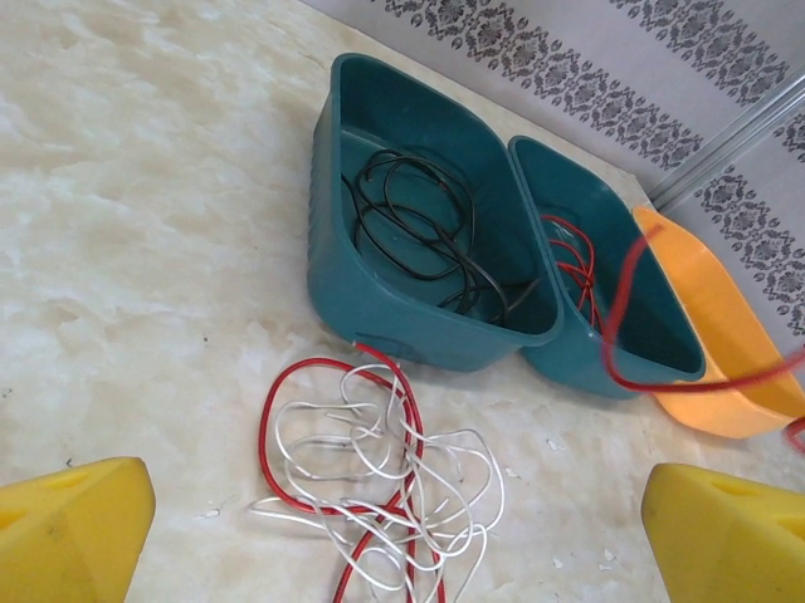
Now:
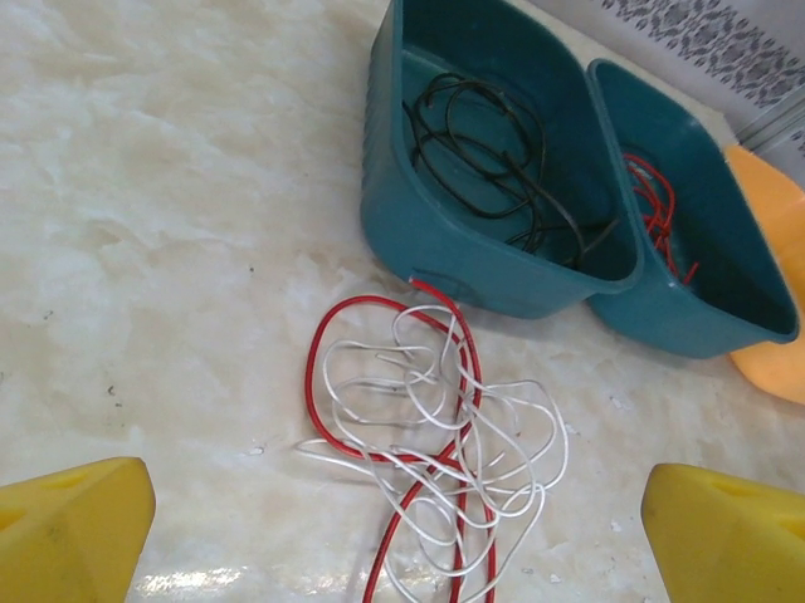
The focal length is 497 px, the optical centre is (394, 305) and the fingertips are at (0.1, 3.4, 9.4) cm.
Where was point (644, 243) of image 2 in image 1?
[563, 298]
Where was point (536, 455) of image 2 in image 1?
[474, 498]
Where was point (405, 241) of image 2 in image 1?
[348, 307]
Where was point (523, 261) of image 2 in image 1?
[454, 322]
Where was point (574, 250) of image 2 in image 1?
[500, 308]
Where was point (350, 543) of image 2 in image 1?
[305, 596]
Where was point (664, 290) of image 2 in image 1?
[585, 340]
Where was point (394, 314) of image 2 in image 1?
[341, 374]
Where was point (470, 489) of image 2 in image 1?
[418, 536]
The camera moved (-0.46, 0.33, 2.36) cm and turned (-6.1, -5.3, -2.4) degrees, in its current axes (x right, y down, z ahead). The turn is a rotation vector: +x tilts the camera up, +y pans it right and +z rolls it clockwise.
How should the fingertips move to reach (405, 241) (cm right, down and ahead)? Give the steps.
Match in image 1: (348, 307)
Lens distortion: small
With the camera's turn undone = (348, 307) rotated by (6.1, 5.3, 2.4) degrees = (395, 253)
Shift in y = 253 − 241 = 12 px
Pixels from centre = 253 − 305 = -52 px
Depth = (focal length × move down − pixels from centre × move ahead) ÷ shift = (497 × 0.33 − (-52) × 2.36) ÷ 12 = (164.01 − (-122.72)) ÷ 12 = 286.73 ÷ 12 = 23.9 cm
Right of the camera = (x − centre x) × depth ÷ focal length = (405 − 394) × 23.9 ÷ 497 = 0.5 cm
Down from the camera = (y − centre y) × depth ÷ focal length = (241 − 305) × 23.9 ÷ 497 = -3.1 cm
From the fingertips = (right, down, depth) − fingertips = (0.5, -3.1, 23.9) − (0.1, 3.4, 9.4) = (0.4, -6.5, 14.5) cm
If I closed now, would that point be between the fingertips? no
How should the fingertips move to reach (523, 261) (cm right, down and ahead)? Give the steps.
Match in image 1: (454, 322)
Lens distortion: small
With the camera's turn undone = (454, 322) rotated by (6.1, 5.3, 2.4) degrees = (502, 272)
Shift in x = 502 − 523 = -21 px
Pixels from centre = 502 − 394 = 108 px
Depth = (focal length × move right − pixels from centre × move ahead) ÷ shift = (497 × (-0.46) − 108 × 2.36) ÷ (-21) = (-228.62 − 254.88) ÷ (-21) = -483.5 ÷ (-21) = 23.0 cm
Right of the camera = (x − centre x) × depth ÷ focal length = (523 − 394) × 23.0 ÷ 497 = 6.0 cm
Down from the camera = (y − centre y) × depth ÷ focal length = (261 − 305) × 23.0 ÷ 497 = -2.0 cm
From the fingertips = (right, down, depth) − fingertips = (6.0, -2.0, 23.0) − (0.1, 3.4, 9.4) = (5.9, -5.4, 13.6) cm
If I closed now, would that point be between the fingertips? no
